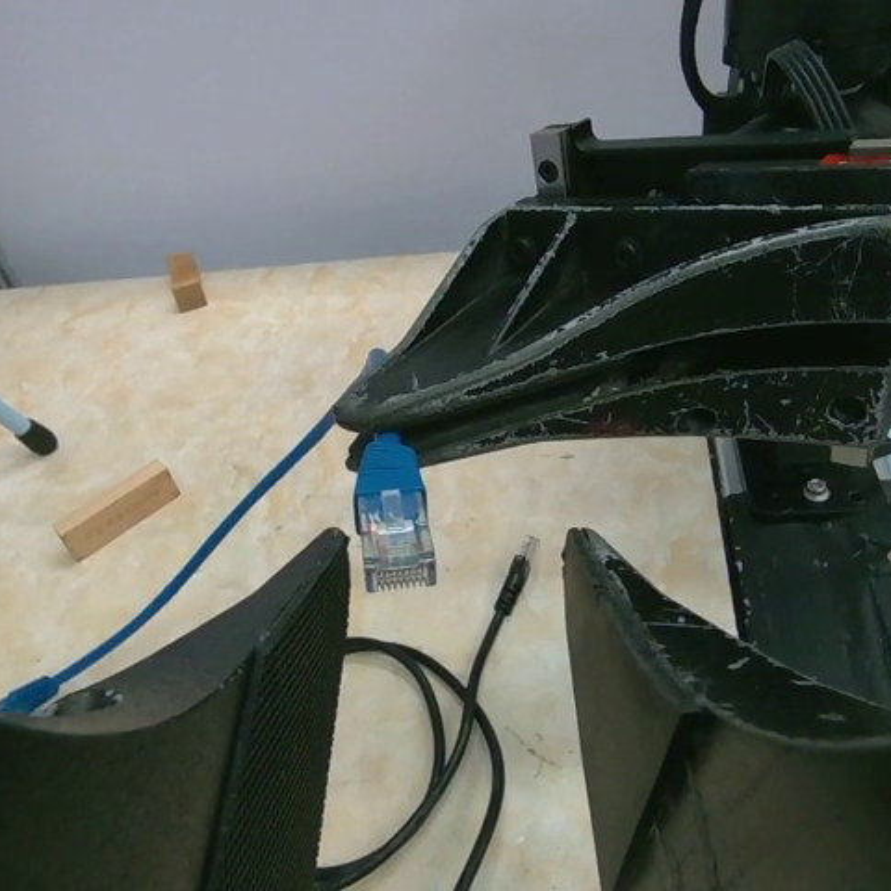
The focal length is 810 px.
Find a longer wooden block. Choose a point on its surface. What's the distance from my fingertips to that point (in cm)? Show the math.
Where the fingertips would meet: at (456, 550), depth ≈ 14.9 cm
Longer wooden block: at (101, 520), depth ≈ 49.5 cm
Forward = object depth − fingertip depth = 49.5 − 14.9 = 34.6 cm
Right of the fingertips ≈ -22.0 cm
Down from the fingertips ≈ 2.7 cm
Straight-line distance = √(forward² + right² + down²) = √(34.6² + (-22.0)² + 2.7²) = 41.1 cm
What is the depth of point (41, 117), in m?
0.76
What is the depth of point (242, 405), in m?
0.60
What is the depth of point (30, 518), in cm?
53.4
